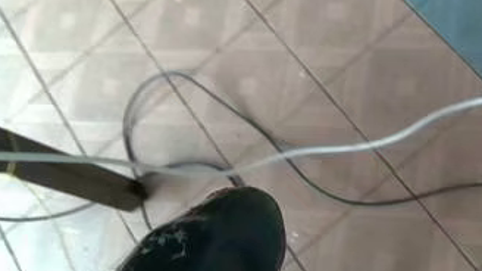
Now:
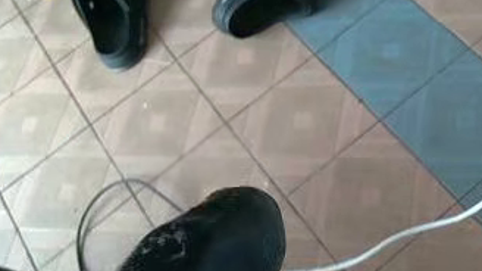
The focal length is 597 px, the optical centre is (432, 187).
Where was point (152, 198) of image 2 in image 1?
[193, 90]
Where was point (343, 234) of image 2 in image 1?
[379, 122]
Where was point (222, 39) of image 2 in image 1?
out of view
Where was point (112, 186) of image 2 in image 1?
[153, 79]
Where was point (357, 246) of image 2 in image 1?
[394, 133]
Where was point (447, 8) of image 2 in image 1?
out of view
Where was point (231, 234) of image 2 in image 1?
on the gripper
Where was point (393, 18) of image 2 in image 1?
out of view
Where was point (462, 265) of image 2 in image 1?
out of view
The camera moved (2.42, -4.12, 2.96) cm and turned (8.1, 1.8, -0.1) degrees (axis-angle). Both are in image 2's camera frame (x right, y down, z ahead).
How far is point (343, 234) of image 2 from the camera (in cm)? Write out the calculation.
In image 1: (379, 122)
Lens distortion: small
Without the rotation = (379, 122) rotated by (-8.1, -1.8, 0.1) degrees = (360, 206)
Disparity in y = 206 - 234 = -28 px
Pixels from centre = 206 - 187 = 19 px
Depth = (focal length * move down - pixels from centre * move ahead) / disparity = (597 * (-4.12) - 19 * 2.96) / (-28) = (-2459.64 - 56.24) / (-28) = -2515.88 / (-28) = 89.9 cm
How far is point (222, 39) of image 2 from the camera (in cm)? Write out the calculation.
In image 1: out of view, so can't triangulate
Depth: about 107.8 cm
